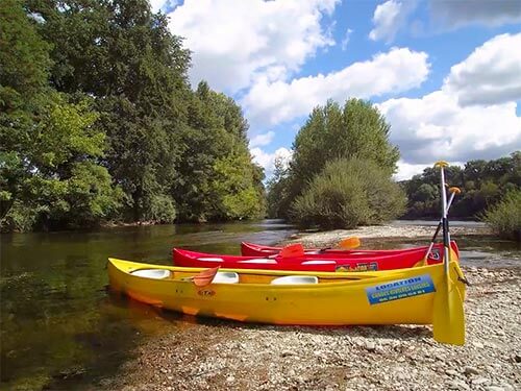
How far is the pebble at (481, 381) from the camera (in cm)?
497.5
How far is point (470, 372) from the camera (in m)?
5.238
